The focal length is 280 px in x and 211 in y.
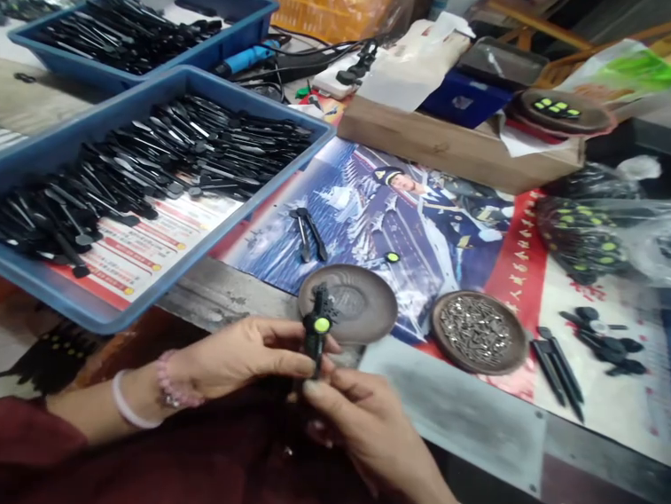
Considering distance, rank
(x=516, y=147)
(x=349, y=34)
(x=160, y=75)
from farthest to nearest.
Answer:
(x=349, y=34)
(x=516, y=147)
(x=160, y=75)

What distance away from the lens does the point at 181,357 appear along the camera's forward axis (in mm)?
224

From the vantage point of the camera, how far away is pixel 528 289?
1.571 feet

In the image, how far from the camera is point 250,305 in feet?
1.079

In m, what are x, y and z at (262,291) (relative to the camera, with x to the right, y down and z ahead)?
(-0.089, 0.064, 0.340)

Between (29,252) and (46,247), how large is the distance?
1.8cm

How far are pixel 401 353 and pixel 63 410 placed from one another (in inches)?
13.12

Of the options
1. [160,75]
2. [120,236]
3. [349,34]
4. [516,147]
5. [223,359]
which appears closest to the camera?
[223,359]

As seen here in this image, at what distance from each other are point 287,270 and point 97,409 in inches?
9.59

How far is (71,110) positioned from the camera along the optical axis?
13.47 inches

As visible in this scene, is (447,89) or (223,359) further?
(447,89)

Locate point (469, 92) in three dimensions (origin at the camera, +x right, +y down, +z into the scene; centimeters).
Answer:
(16.7, -27.0, 38.2)

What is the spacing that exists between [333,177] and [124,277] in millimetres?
352

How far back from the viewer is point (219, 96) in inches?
14.95

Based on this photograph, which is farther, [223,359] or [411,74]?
[411,74]

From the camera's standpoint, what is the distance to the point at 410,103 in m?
0.400

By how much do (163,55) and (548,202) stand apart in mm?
700

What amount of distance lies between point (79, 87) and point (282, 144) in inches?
16.82

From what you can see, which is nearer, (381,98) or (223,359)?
(223,359)

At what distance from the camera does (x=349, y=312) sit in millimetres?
361

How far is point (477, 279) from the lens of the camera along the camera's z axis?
0.454 meters

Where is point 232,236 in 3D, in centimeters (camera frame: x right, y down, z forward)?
(-13.6, -2.7, 35.1)

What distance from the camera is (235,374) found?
8.82 inches
